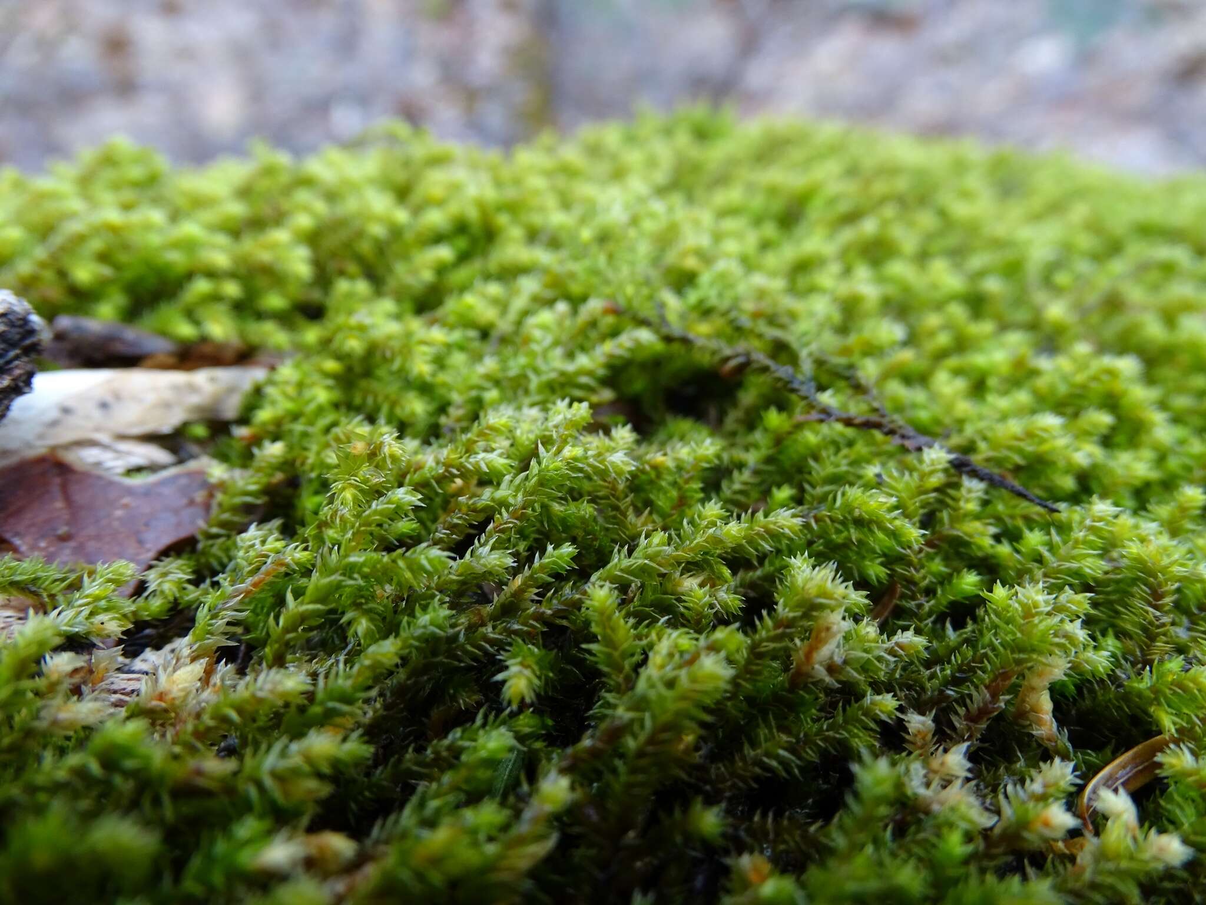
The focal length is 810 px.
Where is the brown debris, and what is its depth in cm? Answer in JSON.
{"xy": [837, 414], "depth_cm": 6.9}
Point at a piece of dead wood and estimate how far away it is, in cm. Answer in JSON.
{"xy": [102, 343], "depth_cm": 7.6}
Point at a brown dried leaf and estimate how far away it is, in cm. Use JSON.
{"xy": [1123, 775], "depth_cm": 5.5}
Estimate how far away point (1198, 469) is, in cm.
7.6
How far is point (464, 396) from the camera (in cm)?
7.1
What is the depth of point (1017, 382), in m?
0.084
